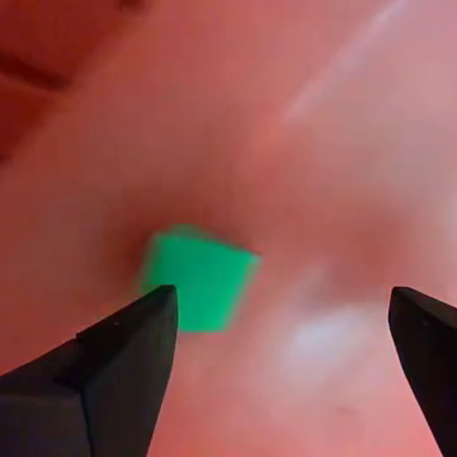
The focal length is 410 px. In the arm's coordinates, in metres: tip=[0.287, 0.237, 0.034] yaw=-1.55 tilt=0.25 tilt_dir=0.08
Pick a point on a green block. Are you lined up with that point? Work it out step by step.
Green block: pixel (197, 264)
Going straight down, the gripper lands at: (277, 275)
Offset right in the picture ≈ -0.027 m
Offset up in the picture ≈ 0.006 m
Picture right, in the arm's axes = (cos(yaw), sin(yaw)) = (cos(-1.55), sin(-1.55)) = (0.021, -1.000)
Picture up, in the arm's axes = (-sin(yaw), cos(yaw)) = (1.000, 0.021)
Move = offset right × picture right + offset up × picture up = -0.027 × (0.021, -1.000) + 0.006 × (1.000, 0.021) = (0.005, 0.027) m
Target = tip + move = (0.287, 0.237) + (0.005, 0.027) = (0.292, 0.264) m
Length of the move = √(0.005² + 0.027²) = 0.027 m
Lined up (within 0.02 m)? 0.027 ≥ 0.02, so no
